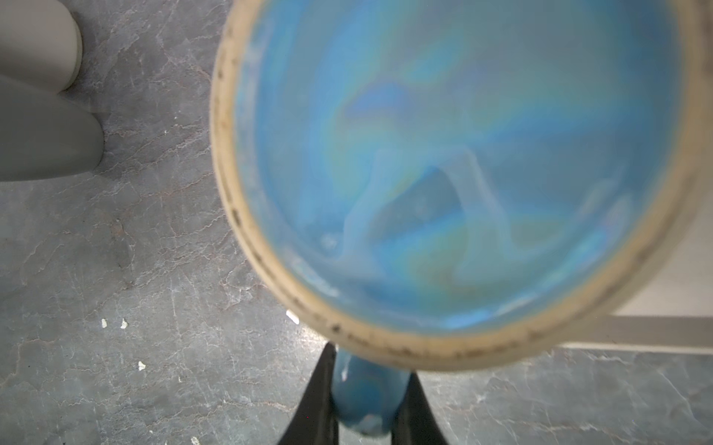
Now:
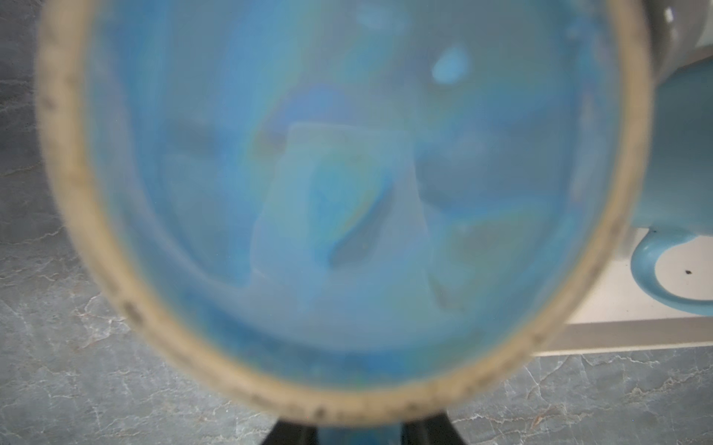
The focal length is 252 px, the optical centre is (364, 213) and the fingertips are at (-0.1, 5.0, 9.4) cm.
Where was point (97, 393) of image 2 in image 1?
[233, 346]
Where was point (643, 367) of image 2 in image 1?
out of view
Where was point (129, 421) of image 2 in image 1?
[253, 372]
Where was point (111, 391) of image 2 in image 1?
[242, 345]
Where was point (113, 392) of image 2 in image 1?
[242, 346]
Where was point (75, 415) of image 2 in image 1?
[221, 361]
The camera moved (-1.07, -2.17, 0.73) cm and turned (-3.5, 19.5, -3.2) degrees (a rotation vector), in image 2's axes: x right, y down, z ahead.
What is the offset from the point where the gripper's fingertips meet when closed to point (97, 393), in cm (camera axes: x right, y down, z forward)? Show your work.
In image 1: (233, 346)
Lens distortion: small
Corrected for the turn = (233, 346) rotated by (3.5, -19.5, 3.2) degrees = (92, 351)
Shift in y = 351 - 393 = -42 px
Pixels from centre = 351 - 213 = 138 px
Depth = (focal length × move down - pixels from centre × move ahead) / shift = (252 × (-2.17) - 138 × 0.73) / (-42) = (-546.84 - 100.74) / (-42) = -647.58 / (-42) = 15.4 cm
Right of the camera ≈ -16.4 cm
Down from the camera ≈ 10.3 cm
From the fingertips = (right, down, depth) - fingertips = (-16.4, 10.3, 15.4) - (-0.1, 5.0, 9.4) = (-16.3, 5.3, 6.0) cm
Is that point where the fingertips would close? no
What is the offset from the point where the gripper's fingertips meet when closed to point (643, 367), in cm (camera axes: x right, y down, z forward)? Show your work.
In image 1: out of view, so can't triangulate
Depth ≈ 16.7 cm
Right of the camera ≈ 18.5 cm
Down from the camera ≈ 9.6 cm
From the fingertips = (right, down, depth) - fingertips = (18.5, 9.6, 16.7) - (-0.1, 5.0, 9.4) = (18.6, 4.6, 7.3) cm
Is that point where the fingertips would close? no
